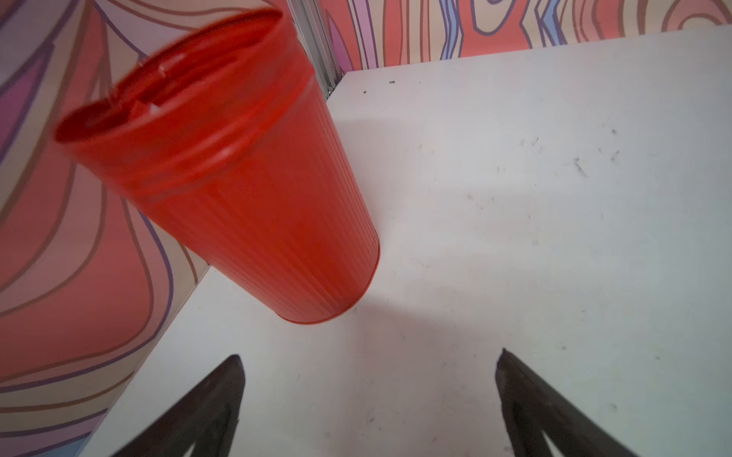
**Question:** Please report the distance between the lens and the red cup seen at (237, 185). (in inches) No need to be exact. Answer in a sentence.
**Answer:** The depth is 4 inches.

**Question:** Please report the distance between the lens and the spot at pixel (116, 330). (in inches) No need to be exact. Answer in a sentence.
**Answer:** The depth is 9 inches.

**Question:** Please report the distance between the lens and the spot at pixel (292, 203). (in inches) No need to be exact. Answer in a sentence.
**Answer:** The depth is 5 inches.

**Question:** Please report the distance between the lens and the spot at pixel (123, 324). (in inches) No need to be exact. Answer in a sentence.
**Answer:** The depth is 9 inches.

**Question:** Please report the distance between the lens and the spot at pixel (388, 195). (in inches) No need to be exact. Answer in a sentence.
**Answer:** The depth is 10 inches.

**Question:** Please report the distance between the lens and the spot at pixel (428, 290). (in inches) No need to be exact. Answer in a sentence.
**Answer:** The depth is 7 inches.

